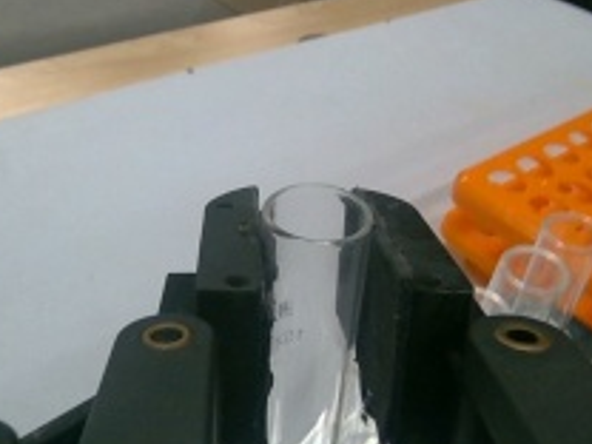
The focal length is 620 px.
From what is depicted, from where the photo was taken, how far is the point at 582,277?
0.525 feet

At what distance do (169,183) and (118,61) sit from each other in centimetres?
18.9

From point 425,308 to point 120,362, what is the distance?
3.9cm

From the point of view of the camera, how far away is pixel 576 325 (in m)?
0.19

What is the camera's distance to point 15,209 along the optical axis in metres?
0.30

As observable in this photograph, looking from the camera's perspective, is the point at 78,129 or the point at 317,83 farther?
the point at 317,83

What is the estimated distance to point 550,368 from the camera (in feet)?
0.23

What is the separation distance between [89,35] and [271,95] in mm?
1661

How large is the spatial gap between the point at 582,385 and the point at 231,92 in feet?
1.23

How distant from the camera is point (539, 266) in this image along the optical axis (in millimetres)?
144

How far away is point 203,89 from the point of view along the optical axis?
41.7 cm

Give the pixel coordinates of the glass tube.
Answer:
(314, 320)

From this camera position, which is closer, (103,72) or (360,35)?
(103,72)

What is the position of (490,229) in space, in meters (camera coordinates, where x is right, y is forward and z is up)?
(0.084, 0.277, -0.003)

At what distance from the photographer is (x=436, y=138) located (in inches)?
15.93

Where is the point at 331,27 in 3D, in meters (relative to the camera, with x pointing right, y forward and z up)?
(0.031, 0.569, 0.177)

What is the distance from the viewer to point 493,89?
46.5 centimetres
